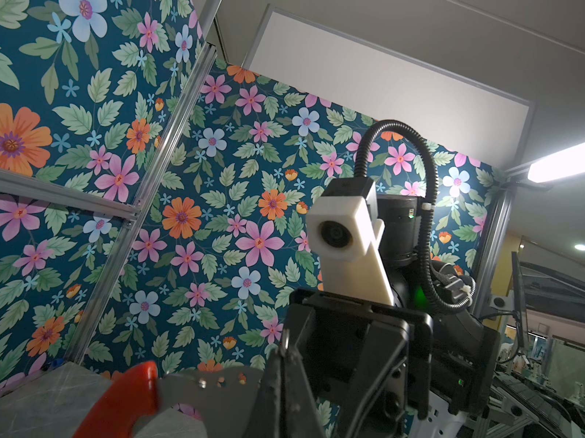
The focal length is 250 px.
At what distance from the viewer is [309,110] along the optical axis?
788 mm

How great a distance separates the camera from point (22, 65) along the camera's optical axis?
35.3cm

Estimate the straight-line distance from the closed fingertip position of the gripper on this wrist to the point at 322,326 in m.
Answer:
0.09

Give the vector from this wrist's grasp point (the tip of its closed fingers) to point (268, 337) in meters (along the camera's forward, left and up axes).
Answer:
(0.619, 0.068, -0.271)

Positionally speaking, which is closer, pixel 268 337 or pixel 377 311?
pixel 377 311

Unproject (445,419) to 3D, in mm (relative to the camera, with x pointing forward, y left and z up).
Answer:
(386, -238, -293)

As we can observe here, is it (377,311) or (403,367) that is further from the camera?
(377,311)

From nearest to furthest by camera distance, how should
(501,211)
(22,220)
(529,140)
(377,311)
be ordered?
(377,311) < (22,220) < (501,211) < (529,140)

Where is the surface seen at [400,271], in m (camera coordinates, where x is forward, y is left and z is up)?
(0.238, -0.103, -0.047)

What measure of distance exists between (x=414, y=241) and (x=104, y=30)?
61.5 cm

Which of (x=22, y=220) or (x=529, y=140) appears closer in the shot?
(x=22, y=220)

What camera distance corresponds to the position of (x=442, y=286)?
0.26 meters

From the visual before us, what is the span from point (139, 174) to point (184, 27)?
390 millimetres

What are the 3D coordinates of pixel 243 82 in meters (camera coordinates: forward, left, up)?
(0.793, 0.159, 0.412)

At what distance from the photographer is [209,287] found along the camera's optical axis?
0.72 m

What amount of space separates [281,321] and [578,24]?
1.93m

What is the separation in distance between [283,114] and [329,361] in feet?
2.40

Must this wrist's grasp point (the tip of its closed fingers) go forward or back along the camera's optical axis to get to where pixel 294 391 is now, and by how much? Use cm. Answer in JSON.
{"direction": "back", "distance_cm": 2.3}

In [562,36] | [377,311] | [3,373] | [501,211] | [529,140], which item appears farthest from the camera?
[562,36]

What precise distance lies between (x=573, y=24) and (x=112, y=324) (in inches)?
90.73

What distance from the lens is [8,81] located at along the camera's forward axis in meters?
0.34

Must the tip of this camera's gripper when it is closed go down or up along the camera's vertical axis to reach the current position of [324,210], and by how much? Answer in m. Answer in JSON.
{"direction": "up", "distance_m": 0.057}

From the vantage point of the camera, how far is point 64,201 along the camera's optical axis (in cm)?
46.5

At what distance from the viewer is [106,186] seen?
0.59 metres

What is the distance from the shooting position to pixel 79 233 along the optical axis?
0.56 metres

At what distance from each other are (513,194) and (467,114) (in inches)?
10.87

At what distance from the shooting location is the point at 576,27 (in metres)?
1.27
